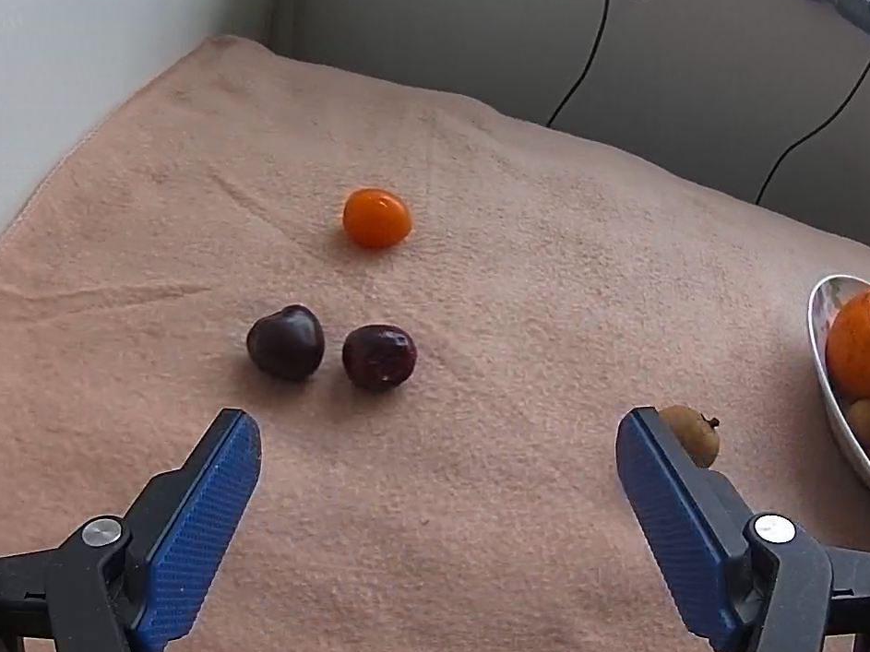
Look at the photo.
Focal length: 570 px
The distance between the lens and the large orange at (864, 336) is 216 mm.
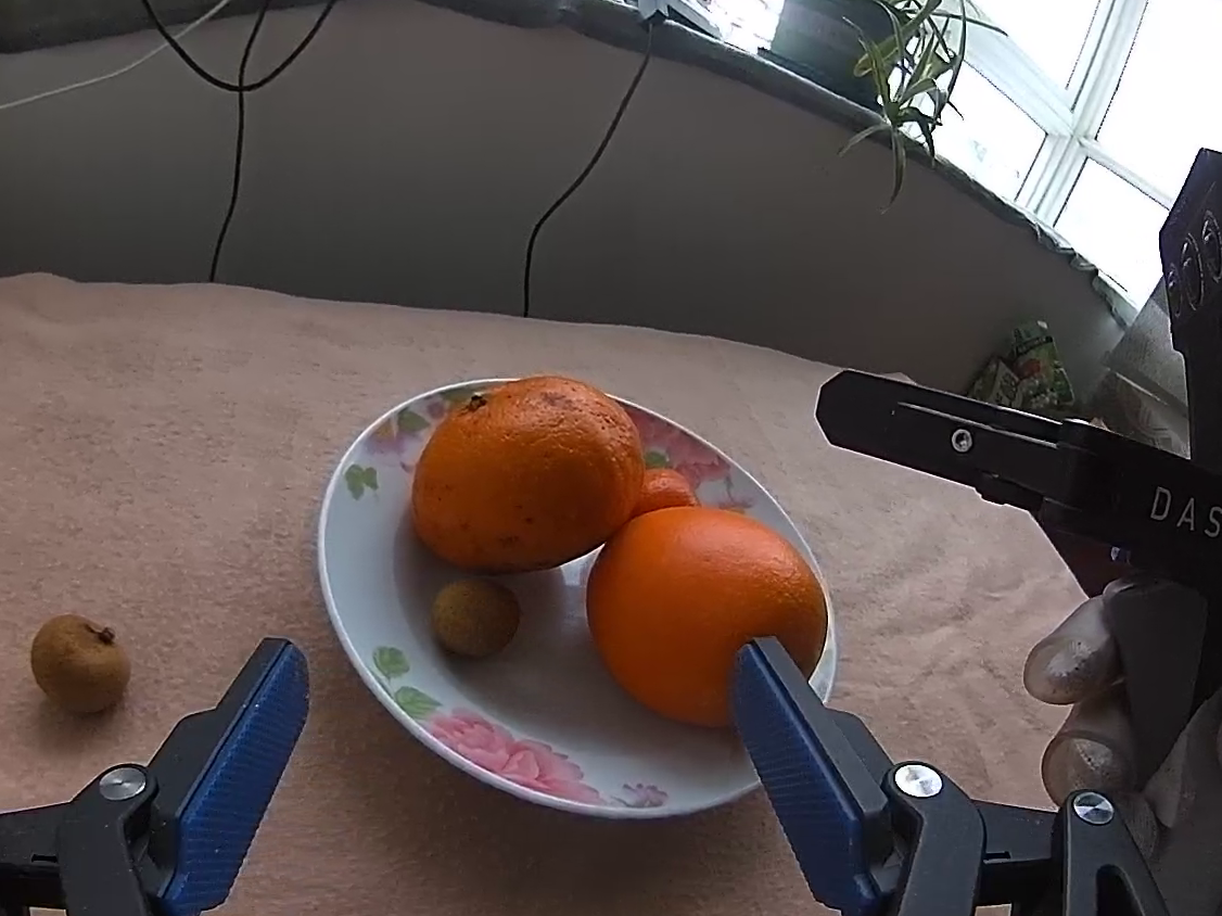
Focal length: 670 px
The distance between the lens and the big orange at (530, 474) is 184 mm.
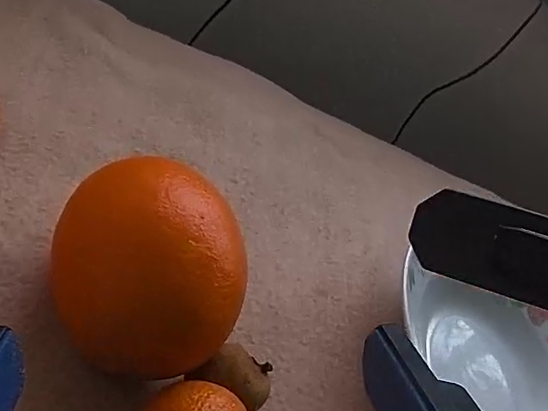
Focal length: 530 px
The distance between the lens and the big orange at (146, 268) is 147 mm.
